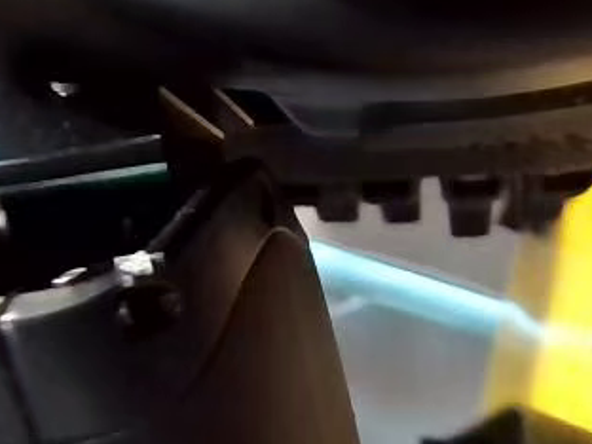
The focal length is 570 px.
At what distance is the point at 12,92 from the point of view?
69 millimetres

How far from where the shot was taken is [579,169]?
7.9 cm

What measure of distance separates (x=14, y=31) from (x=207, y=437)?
4.4cm

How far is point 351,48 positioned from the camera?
5.5cm

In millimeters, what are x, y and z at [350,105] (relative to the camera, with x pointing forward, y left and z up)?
(64, -6, 13)

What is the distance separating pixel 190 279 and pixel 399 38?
30 millimetres

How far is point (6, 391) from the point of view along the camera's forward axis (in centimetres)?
5.1

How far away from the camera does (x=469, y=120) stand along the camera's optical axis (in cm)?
6.6

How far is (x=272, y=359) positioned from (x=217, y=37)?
0.035 m

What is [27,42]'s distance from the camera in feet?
0.206

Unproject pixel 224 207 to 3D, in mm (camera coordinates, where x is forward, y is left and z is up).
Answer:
(63, 7, 1)

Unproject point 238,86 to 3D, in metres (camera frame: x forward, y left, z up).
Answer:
(0.063, 0.006, 0.014)

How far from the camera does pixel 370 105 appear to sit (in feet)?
0.211

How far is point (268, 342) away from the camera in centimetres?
6.6

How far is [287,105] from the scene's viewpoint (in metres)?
0.066
